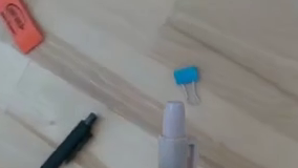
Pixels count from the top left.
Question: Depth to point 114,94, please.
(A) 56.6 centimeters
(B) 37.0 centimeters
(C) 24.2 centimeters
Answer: C

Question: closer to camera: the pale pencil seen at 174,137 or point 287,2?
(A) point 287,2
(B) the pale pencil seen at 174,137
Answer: B

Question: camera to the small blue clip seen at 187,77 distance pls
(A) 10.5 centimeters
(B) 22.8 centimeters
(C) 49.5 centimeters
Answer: B

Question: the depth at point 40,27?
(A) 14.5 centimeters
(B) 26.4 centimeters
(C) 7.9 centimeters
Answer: B

